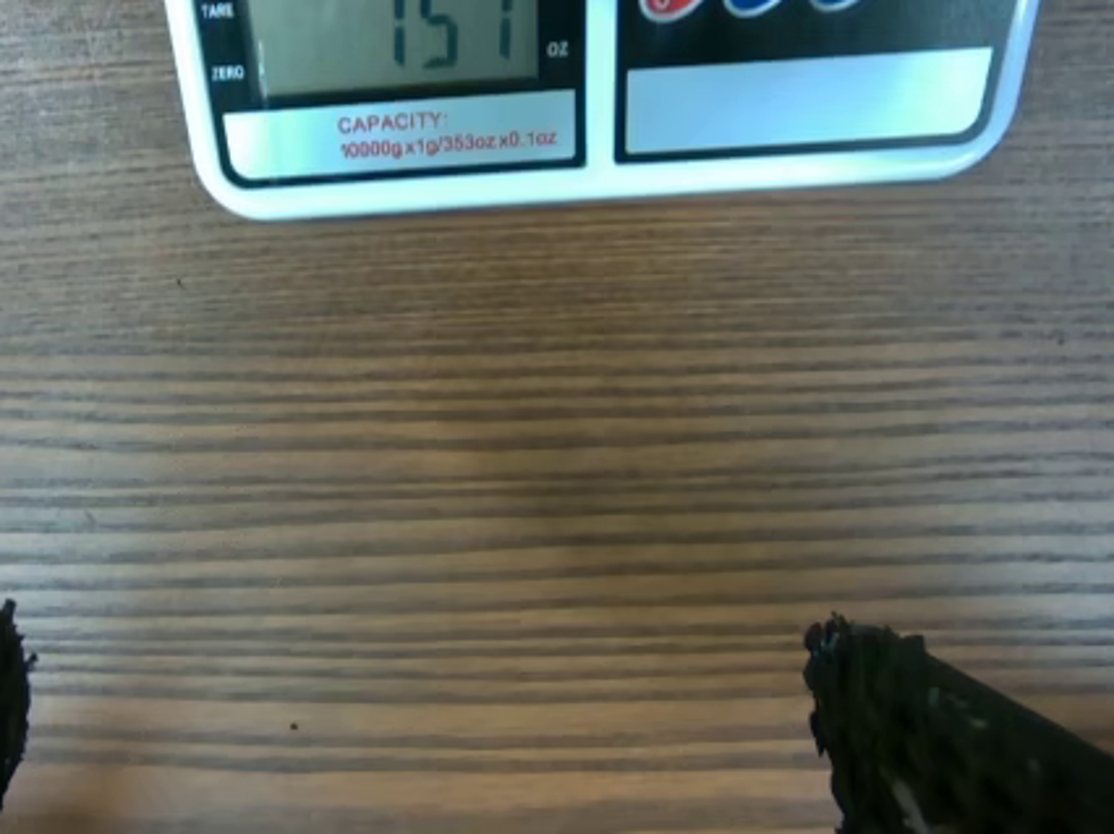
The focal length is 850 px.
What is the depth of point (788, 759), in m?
0.220
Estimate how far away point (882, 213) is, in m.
0.176
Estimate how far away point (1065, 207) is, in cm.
17.5
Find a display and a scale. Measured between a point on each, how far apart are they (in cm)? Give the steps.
Display: pixel (359, 32), depth ≈ 15.0 cm
Scale: pixel (456, 50), depth ≈ 15.1 cm
Offset across the image ≈ 1.7 cm
Depth offset = 15.1 - 15.0 = 0.1 cm
Distance = √(offset across the image² + depth offset²) = √(1.7² + 0.1²) = 1.7 cm
